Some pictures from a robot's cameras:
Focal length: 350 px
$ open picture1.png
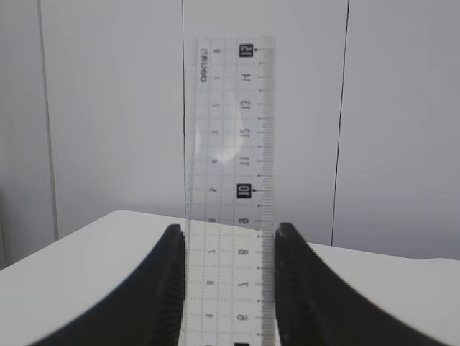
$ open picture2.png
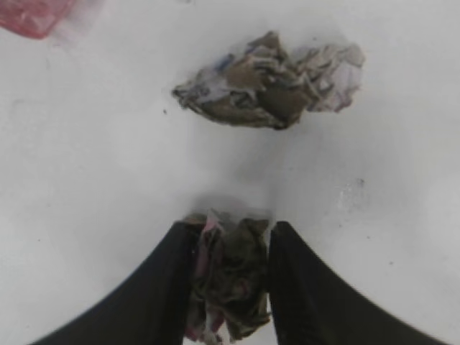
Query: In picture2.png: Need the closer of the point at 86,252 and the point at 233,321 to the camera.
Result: The point at 233,321 is nearer the lens.
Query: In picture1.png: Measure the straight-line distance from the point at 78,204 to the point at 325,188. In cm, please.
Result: About 74.9 centimetres apart.
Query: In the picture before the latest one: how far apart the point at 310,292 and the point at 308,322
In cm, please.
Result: Roughly 0.9 centimetres in a straight line.
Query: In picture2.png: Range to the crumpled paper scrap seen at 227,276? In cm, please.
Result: The depth is 11.0 centimetres.
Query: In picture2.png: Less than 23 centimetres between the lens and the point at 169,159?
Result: yes
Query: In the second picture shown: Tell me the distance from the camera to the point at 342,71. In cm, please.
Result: About 10.0 centimetres.
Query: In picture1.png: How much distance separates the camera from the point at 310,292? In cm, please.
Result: It's 7.7 centimetres away.
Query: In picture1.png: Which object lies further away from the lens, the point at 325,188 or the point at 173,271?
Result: It would be the point at 325,188.
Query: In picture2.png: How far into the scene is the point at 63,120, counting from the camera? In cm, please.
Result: 11.5 centimetres.
